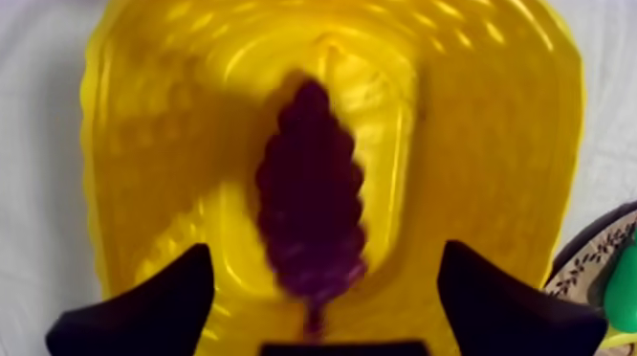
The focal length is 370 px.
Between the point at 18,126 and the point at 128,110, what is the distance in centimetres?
18.4

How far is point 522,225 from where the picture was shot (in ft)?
0.488

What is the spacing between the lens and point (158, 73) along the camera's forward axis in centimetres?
15.3

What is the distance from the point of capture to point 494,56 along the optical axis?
0.505ft

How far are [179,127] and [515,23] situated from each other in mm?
170

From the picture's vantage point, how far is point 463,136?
0.196m

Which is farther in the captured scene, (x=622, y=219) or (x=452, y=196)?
(x=622, y=219)

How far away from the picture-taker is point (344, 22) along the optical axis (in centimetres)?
20.8

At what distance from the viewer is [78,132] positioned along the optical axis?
8.91 inches

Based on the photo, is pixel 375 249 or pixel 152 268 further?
pixel 375 249

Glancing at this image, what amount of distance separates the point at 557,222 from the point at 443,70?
0.112m

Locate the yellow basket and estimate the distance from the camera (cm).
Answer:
(495, 141), 16.8 cm

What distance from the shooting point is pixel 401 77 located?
0.220 m

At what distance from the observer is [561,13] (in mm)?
210

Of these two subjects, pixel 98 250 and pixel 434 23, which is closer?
pixel 98 250

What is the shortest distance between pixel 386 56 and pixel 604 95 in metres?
0.187

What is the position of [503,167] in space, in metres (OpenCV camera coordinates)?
(0.090, -0.005, 0.164)

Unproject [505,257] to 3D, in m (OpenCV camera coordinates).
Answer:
(0.090, 0.038, 0.159)
